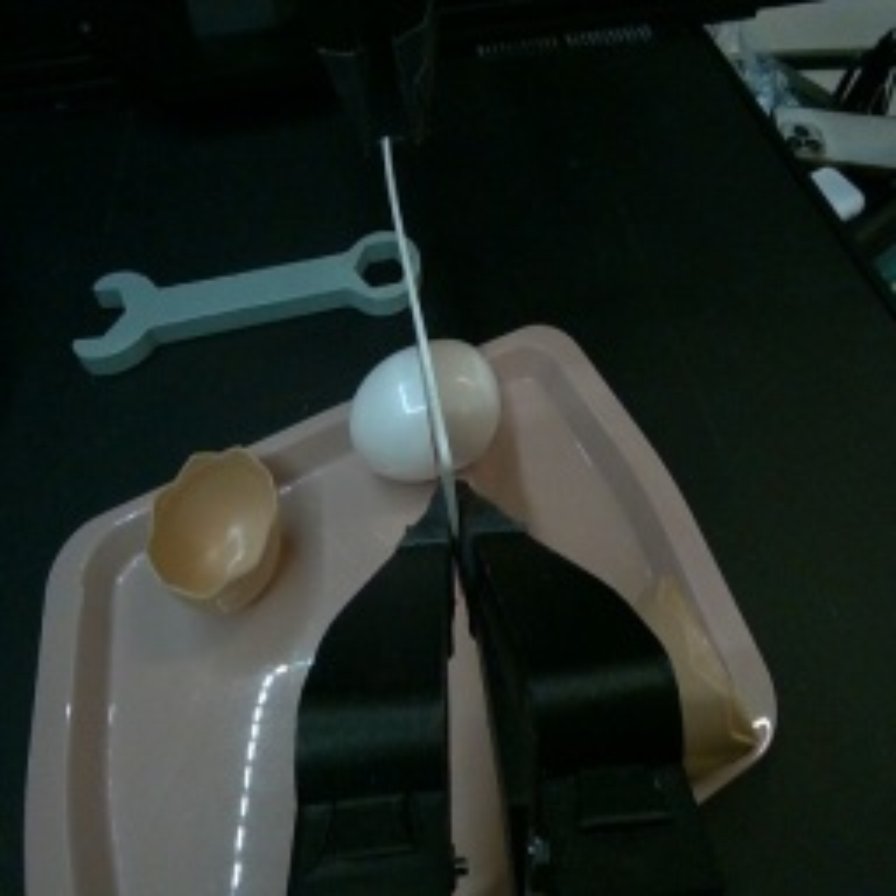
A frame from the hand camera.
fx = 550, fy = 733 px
[request] Please check if the brown shell-like cup's width goes beyond 2.2 centimeters. Answer in JSON.
[reply] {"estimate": true}
[request] Which one is more in the foreground, the brown shell-like cup or the grey wrench? Answer in JSON.
[reply] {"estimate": "brown shell-like cup"}
[request] Tell me how far into the scene the pink tray sits, measured from the camera. In centimeters, please. Answer in JSON.
[reply] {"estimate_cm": 20.8}
